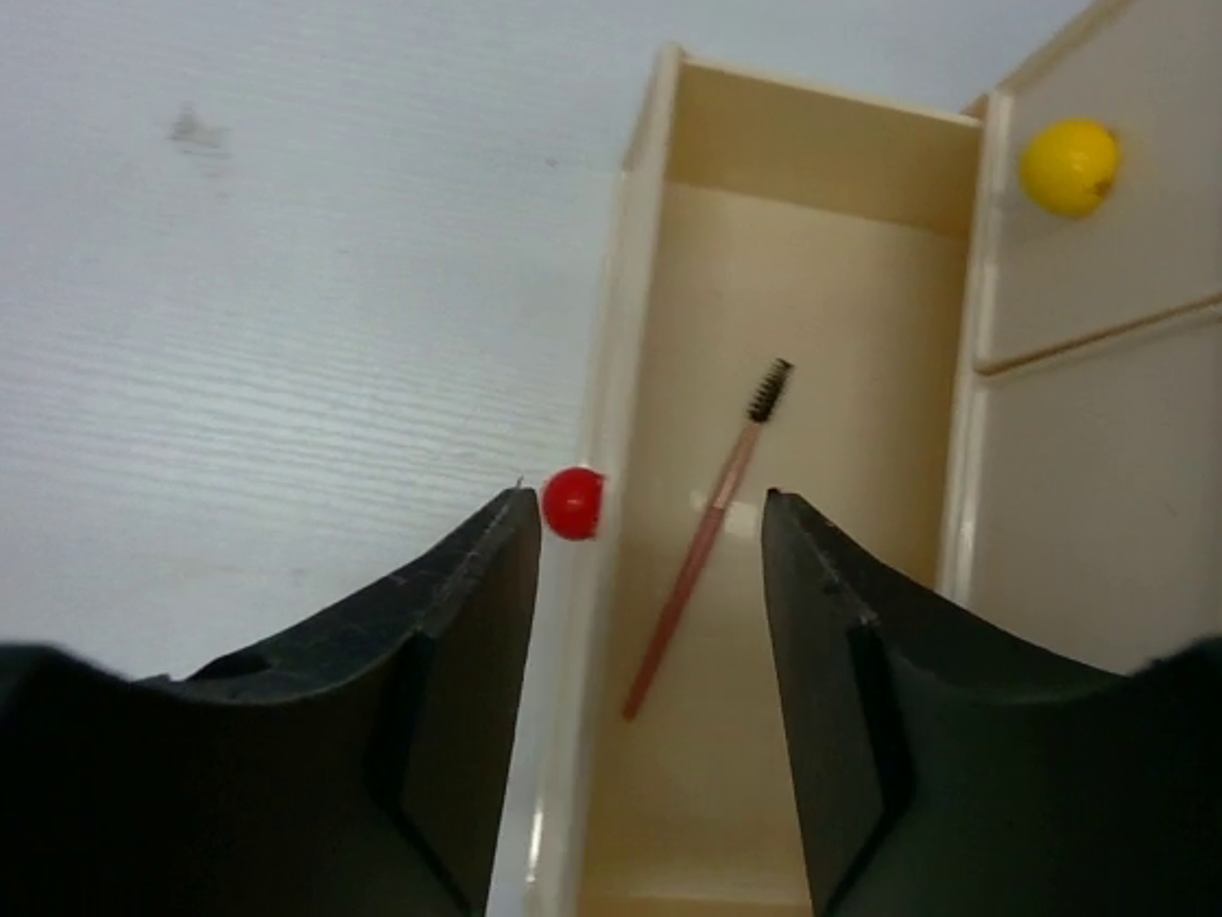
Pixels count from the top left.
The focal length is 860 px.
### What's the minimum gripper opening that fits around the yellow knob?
about 2.0 centimeters

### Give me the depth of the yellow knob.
about 16.8 centimeters

